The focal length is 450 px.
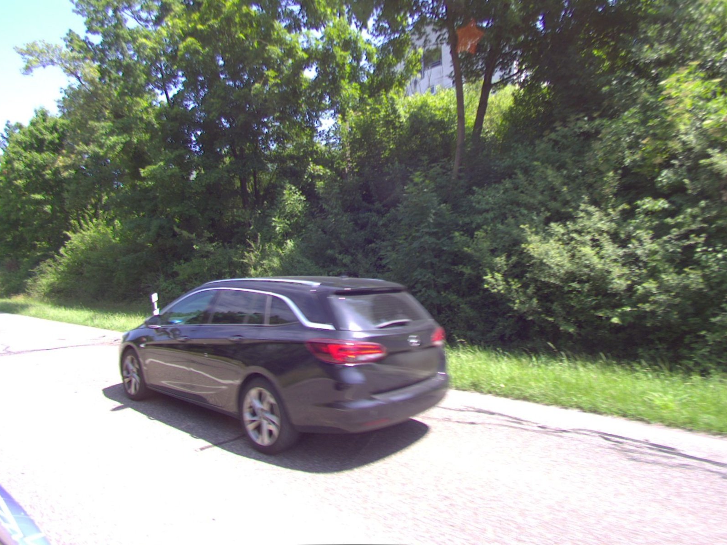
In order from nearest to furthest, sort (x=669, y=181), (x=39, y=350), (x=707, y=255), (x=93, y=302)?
(x=707, y=255), (x=669, y=181), (x=39, y=350), (x=93, y=302)

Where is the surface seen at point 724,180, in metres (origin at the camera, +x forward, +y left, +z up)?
(7.04, -5.55, 1.38)

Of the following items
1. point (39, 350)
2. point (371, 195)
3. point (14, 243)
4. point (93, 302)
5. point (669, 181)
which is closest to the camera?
point (669, 181)

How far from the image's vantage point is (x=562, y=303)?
8096 mm

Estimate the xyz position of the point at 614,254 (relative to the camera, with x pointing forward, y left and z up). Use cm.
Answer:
(738, -407, 29)

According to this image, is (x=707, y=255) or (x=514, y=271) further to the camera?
(x=514, y=271)

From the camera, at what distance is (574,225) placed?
8.36 metres

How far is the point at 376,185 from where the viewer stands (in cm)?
1542

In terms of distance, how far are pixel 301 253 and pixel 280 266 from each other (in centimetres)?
105

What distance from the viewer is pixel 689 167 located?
25.2ft

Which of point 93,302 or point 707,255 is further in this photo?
point 93,302

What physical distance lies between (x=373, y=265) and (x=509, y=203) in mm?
4580

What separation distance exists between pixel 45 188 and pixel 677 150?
43.7 m

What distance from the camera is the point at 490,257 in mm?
8737

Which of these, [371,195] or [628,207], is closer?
[628,207]

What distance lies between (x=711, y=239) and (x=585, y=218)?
1840mm

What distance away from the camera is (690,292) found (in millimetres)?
6831

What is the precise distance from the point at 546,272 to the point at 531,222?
4.16ft

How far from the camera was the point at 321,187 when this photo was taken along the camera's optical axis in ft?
53.1

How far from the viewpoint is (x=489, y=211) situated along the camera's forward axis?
31.8 feet

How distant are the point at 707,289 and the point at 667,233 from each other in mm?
1631

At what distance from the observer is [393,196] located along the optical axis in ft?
51.2

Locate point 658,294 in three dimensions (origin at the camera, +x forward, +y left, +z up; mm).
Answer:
(6605, -4257, -300)
